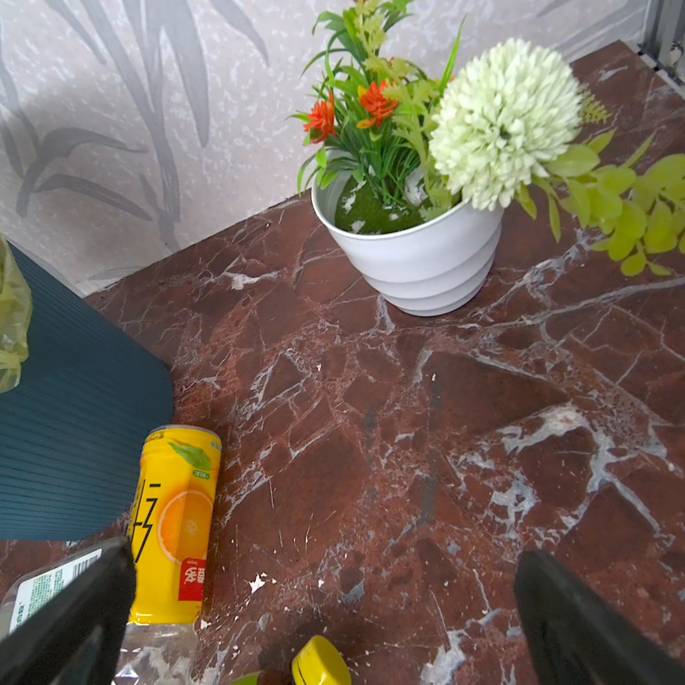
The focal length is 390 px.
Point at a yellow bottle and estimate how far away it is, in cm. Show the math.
Location: (180, 462)
Endpoints: (131, 521), (209, 531)
Size in the image = sqrt((209 - 131)**2 + (531 - 521)**2) = 79 px
Physical size ~ 5.6 cm
Distance = focal length * physical size / size in the image = 390 * 5.6 / 79 = 27.6 cm
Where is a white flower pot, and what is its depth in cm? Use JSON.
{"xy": [427, 265], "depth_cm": 24.6}
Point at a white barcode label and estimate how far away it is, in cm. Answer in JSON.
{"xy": [39, 588], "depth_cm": 31.8}
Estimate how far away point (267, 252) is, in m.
0.455
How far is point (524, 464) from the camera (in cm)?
24.6
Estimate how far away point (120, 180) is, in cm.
48.7
